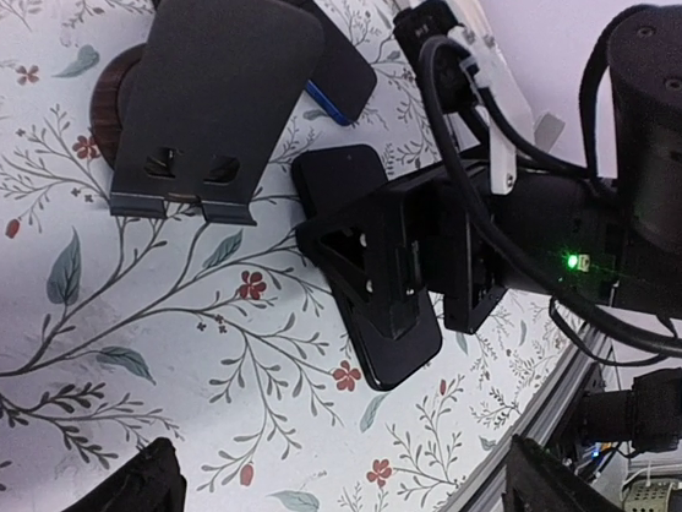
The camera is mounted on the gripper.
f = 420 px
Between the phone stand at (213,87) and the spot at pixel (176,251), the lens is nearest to the phone stand at (213,87).
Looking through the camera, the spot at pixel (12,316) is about thirteen centimetres away.
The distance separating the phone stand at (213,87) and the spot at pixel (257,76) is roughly two centimetres.
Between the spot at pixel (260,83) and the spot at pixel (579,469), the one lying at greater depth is the spot at pixel (579,469).
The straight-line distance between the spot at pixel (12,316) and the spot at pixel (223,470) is eleven centimetres.
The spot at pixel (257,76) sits fifteen centimetres from the camera.
